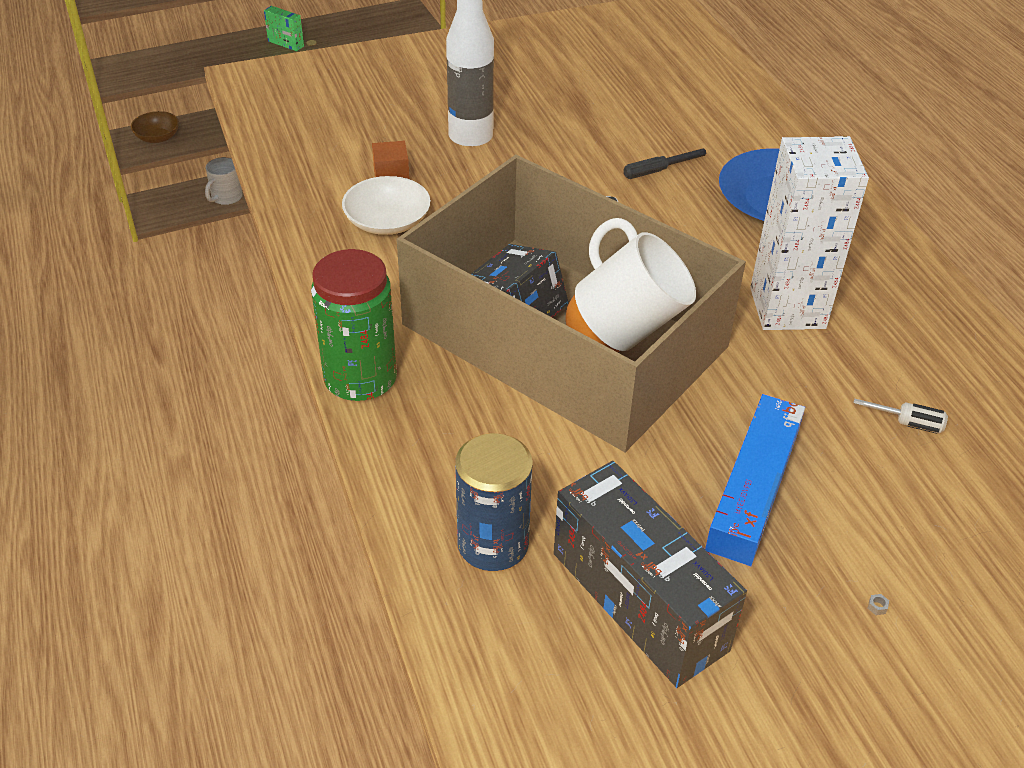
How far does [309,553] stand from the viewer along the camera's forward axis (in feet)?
6.91

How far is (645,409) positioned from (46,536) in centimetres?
139.8

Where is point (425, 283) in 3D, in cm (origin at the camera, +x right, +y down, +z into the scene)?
(-9.1, -10.5, 122.4)

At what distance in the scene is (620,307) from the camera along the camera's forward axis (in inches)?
44.13

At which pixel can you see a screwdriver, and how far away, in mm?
(658, 164), 1498 mm

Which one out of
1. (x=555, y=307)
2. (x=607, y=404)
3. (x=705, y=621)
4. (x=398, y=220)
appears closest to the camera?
(x=705, y=621)

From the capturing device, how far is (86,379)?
94.81 inches

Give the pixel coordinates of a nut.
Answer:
(880, 600)

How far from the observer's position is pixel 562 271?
136.2 cm

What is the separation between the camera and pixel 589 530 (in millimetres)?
994

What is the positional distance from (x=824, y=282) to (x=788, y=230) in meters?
0.09

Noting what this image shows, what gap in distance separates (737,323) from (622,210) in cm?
18.5

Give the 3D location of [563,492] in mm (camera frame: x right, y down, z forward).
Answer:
(45, 94, 1012)

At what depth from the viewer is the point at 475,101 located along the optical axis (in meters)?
1.50

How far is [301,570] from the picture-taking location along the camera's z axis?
81.93 inches

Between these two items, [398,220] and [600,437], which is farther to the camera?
[398,220]

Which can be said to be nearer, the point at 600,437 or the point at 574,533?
the point at 574,533

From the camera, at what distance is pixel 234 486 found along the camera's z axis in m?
2.21

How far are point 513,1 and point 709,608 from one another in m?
2.99
